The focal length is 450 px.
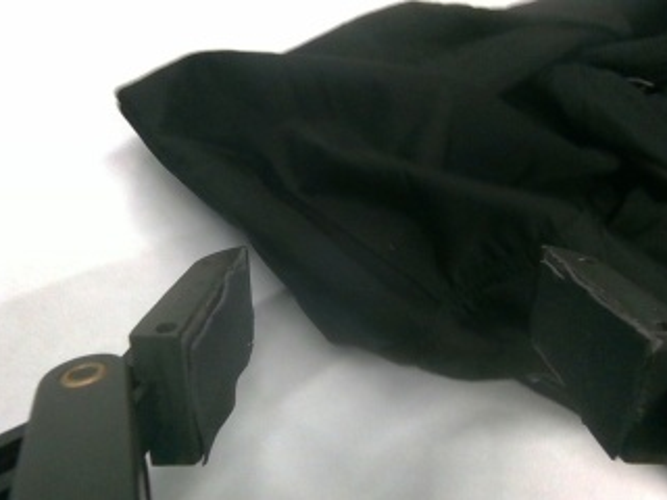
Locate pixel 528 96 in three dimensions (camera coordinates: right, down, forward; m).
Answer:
(0.080, -0.063, 0.181)

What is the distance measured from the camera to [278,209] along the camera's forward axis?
0.12 m

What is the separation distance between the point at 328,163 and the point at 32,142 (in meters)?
0.08

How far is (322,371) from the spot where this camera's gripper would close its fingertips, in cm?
3.3

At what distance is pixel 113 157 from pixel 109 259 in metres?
0.03

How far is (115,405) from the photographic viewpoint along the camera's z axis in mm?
59

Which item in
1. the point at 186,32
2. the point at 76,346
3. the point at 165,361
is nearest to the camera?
the point at 165,361

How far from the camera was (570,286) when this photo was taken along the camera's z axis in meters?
0.08

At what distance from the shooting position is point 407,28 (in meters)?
0.18

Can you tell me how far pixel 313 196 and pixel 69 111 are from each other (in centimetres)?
7.8

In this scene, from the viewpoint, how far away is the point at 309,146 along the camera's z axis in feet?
0.42

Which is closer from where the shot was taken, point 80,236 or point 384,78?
point 80,236

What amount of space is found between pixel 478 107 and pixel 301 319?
10.4cm

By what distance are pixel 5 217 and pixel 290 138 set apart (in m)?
0.08

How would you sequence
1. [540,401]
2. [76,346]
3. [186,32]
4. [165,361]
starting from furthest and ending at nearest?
[186,32], [540,401], [76,346], [165,361]

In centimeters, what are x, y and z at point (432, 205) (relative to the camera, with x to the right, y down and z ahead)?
(2.9, -1.3, 13.3)

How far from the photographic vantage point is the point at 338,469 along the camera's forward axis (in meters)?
0.12

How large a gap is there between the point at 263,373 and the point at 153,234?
0.161 ft

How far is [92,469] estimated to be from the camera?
0.164ft

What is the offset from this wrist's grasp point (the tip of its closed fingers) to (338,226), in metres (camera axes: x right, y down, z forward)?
(-0.012, -0.014, 0.009)

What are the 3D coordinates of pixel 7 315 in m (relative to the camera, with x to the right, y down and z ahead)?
(-0.076, 0.015, 0.107)

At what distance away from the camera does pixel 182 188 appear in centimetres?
12.4

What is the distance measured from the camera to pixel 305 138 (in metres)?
0.13

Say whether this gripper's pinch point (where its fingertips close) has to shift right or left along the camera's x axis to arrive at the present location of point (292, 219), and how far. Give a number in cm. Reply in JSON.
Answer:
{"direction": "left", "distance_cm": 2.4}

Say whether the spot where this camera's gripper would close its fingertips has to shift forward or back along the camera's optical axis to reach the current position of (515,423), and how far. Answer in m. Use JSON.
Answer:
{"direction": "forward", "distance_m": 0.022}

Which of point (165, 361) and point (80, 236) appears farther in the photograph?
point (80, 236)
